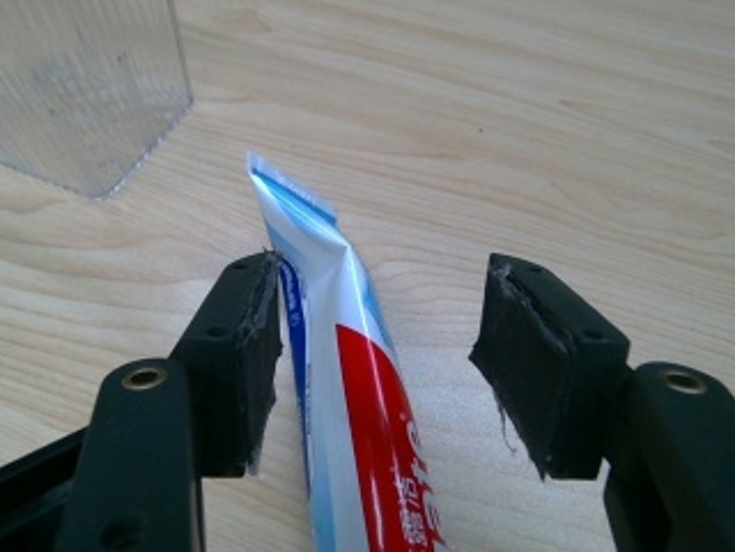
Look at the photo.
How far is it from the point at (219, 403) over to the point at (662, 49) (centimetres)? About 34.0 cm.
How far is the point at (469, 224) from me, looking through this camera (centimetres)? About 22.5 cm.
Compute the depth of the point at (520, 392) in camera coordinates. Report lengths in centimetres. About 8.7 cm.
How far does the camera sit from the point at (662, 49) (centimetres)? About 30.4 cm.
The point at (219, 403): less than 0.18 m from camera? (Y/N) Y.
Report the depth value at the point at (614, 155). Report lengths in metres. About 0.253 m.
